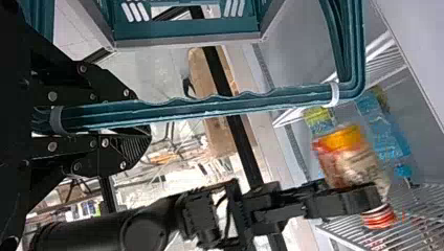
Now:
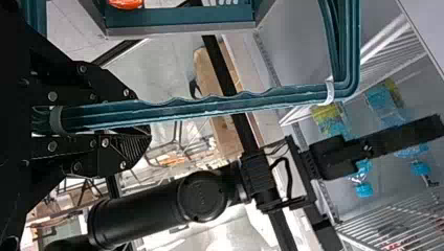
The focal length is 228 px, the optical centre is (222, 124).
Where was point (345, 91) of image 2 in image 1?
moved
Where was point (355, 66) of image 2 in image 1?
moved
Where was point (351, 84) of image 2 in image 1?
moved
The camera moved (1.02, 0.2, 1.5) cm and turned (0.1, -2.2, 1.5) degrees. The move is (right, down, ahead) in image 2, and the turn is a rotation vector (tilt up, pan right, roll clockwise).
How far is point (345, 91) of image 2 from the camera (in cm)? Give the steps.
Same point in image 1: it moved, so can't triangulate
Depth ≈ 20.1 cm
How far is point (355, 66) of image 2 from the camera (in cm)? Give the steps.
Same point in image 1: it moved, so can't triangulate
Depth ≈ 20.0 cm
